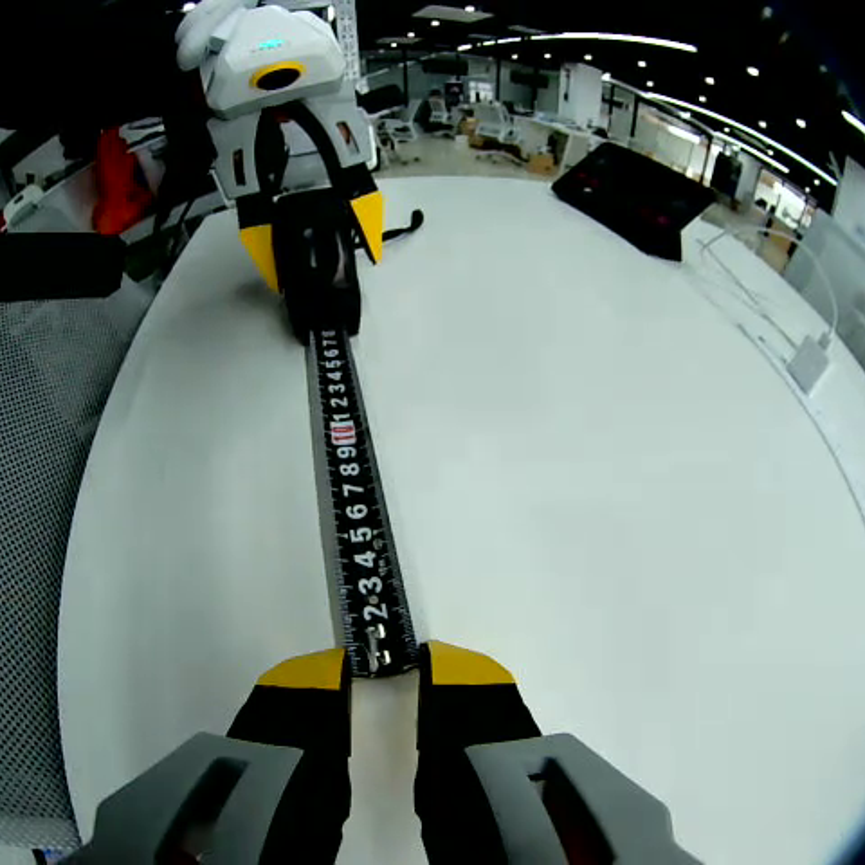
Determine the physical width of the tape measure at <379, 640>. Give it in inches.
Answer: 1.0 inches
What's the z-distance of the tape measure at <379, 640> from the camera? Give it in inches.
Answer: 4.6 inches
